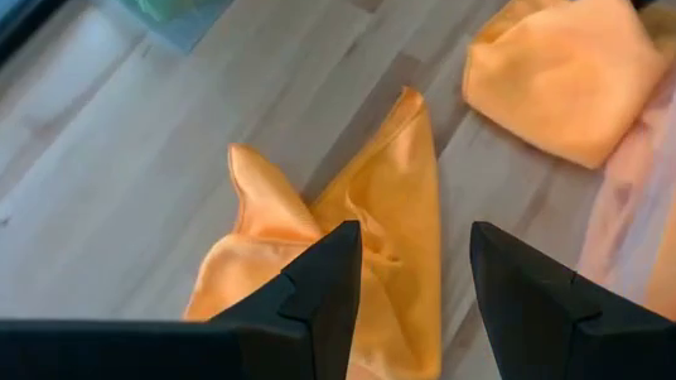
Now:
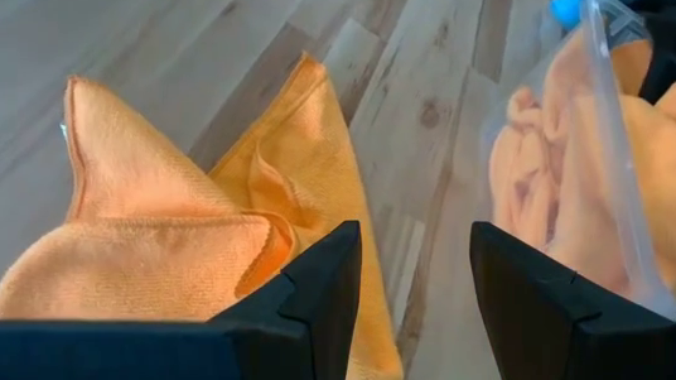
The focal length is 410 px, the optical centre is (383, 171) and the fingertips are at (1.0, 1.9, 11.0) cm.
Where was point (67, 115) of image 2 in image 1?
[229, 167]
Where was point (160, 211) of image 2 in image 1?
[275, 234]
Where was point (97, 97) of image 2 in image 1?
[243, 155]
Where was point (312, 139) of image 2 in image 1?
[400, 170]
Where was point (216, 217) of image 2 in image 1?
[307, 240]
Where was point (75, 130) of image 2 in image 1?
[234, 176]
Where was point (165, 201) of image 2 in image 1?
[279, 226]
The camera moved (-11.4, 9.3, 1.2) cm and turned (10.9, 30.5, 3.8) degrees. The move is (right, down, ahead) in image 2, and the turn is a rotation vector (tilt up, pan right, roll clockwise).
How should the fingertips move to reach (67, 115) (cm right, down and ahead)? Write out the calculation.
In image 1: (229, 167)
Lens distortion: small
Corrected for the turn = (229, 167) rotated by (-10.9, -30.5, -3.8) degrees = (-132, 292)
Disparity in x = -132 - 67 = -199 px
Pixels from centre = -132 - 383 = -515 px
Depth = (focal length · move right - pixels from centre · move ahead) / disparity = (410 · (-11.4) - (-515) · 1.2) / (-199) = (-4674 - (-618)) / (-199) = -4056 / (-199) = 20.4 cm
Right of the camera ≈ -16.0 cm
Down from the camera ≈ -2.8 cm
Offset = (right, down, depth) - fingertips = (-16.0, -2.8, 20.4) - (1.0, 1.9, 11.0) = (-17.0, -4.7, 9.4) cm
Between the fingers? no
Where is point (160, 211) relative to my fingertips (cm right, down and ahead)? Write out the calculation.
In image 1: (275, 234)
Lens distortion: small
Corrected for the turn = (275, 234) rotated by (-10.9, -30.5, -3.8) degrees = (-40, 381)
Disparity in x = -40 - 160 = -200 px
Pixels from centre = -40 - 383 = -423 px
Depth = (focal length · move right - pixels from centre · move ahead) / disparity = (410 · (-11.4) - (-423) · 1.2) / (-200) = (-4674 - (-507.6)) / (-200) = -4166.4 / (-200) = 20.8 cm
Right of the camera = (x - centre x) · depth / focal length = (160 - 383) · 20.8 / 410 = -11.3 cm
Down from the camera = (y - centre y) · depth / focal length = (211 - 171) · 20.8 / 410 = 2.0 cm
Offset = (right, down, depth) - fingertips = (-11.3, 2.0, 20.8) - (1.0, 1.9, 11.0) = (-12.3, 0.1, 9.8) cm
Between the fingers? no
